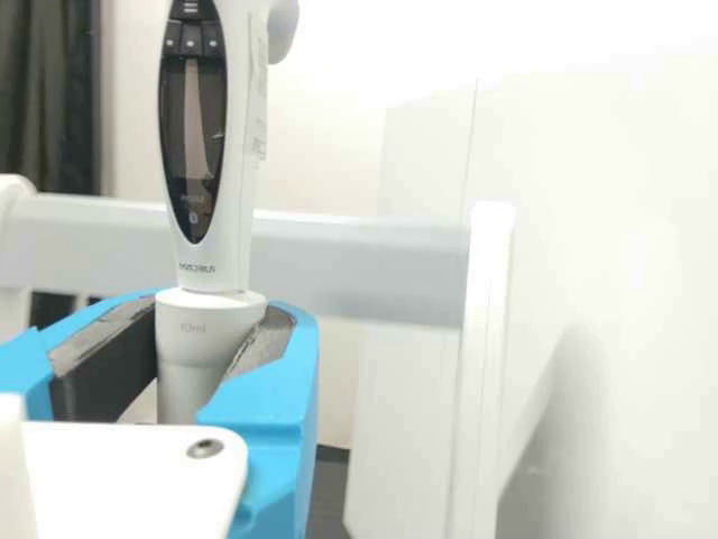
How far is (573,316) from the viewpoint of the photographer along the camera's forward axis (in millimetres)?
270

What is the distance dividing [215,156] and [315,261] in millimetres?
135

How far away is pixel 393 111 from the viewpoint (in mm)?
466

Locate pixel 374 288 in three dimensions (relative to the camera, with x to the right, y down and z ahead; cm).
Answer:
(0.5, 0.9, 23.7)

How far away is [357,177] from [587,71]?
0.76 metres

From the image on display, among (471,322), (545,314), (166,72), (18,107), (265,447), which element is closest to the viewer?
(265,447)

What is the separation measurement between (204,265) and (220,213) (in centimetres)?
1.3

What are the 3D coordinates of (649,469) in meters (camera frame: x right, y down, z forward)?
(0.134, 0.094, 0.232)

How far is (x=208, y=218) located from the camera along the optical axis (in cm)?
11.2

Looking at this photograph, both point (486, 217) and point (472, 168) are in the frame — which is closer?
point (486, 217)

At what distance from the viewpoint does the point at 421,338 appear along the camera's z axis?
0.41m

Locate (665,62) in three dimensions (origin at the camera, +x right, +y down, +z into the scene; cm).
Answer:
(13.2, -9.1, 21.7)

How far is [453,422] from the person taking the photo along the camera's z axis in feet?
0.76

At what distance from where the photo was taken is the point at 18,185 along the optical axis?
28.2cm

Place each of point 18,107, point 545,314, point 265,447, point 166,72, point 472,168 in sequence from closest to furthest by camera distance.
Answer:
point 265,447
point 166,72
point 545,314
point 472,168
point 18,107

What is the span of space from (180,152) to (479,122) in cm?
27.3

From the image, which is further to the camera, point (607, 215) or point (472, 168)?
point (472, 168)

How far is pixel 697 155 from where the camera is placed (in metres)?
0.21

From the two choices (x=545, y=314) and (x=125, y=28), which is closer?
(x=545, y=314)

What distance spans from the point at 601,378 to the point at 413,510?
0.775ft

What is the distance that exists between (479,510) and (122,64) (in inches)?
46.39

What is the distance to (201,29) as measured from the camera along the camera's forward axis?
3.98 inches

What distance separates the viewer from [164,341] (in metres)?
0.11
